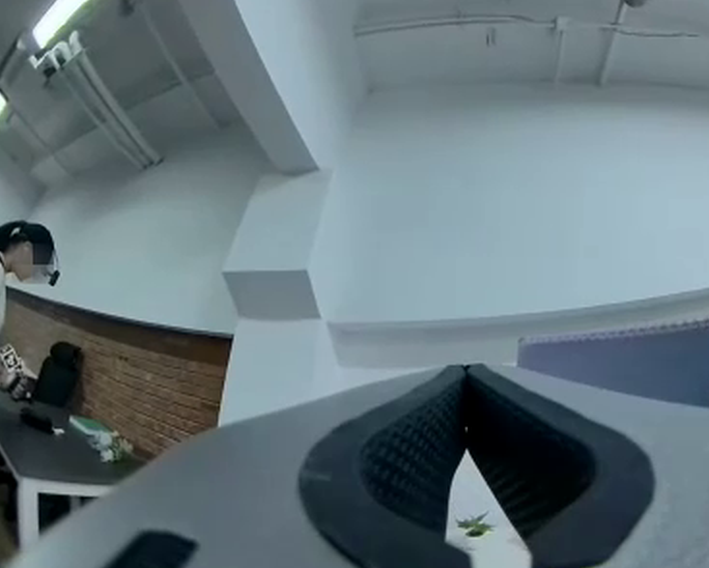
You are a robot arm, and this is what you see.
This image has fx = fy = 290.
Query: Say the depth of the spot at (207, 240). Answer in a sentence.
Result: Looking through the camera, the spot at (207, 240) is about 1.771 meters away.
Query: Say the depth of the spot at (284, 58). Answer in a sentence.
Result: Looking through the camera, the spot at (284, 58) is about 0.995 meters away.
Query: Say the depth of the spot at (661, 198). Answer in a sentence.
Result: Looking through the camera, the spot at (661, 198) is about 0.797 meters away.
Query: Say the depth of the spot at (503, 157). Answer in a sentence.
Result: Looking through the camera, the spot at (503, 157) is about 1.221 meters away.
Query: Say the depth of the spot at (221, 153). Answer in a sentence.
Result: Looking through the camera, the spot at (221, 153) is about 2.212 meters away.
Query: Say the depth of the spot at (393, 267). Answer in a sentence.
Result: Looking through the camera, the spot at (393, 267) is about 1.193 meters away.
